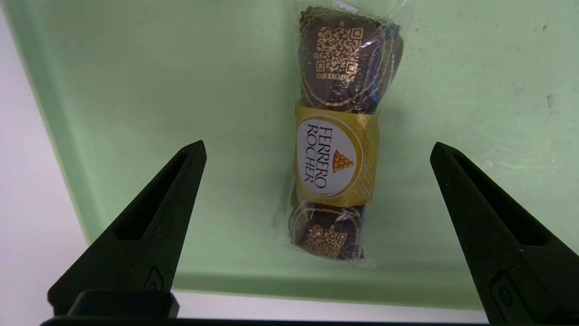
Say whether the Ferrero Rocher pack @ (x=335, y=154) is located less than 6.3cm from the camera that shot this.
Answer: Nope
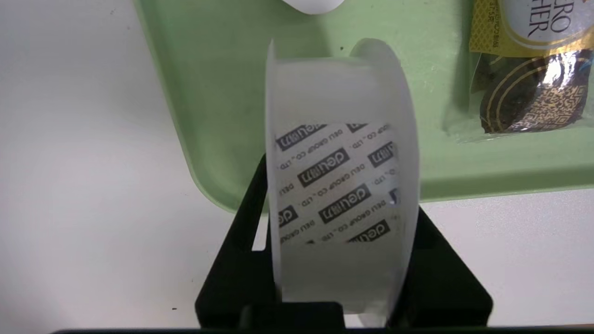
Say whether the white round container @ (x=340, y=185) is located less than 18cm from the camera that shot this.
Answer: Yep
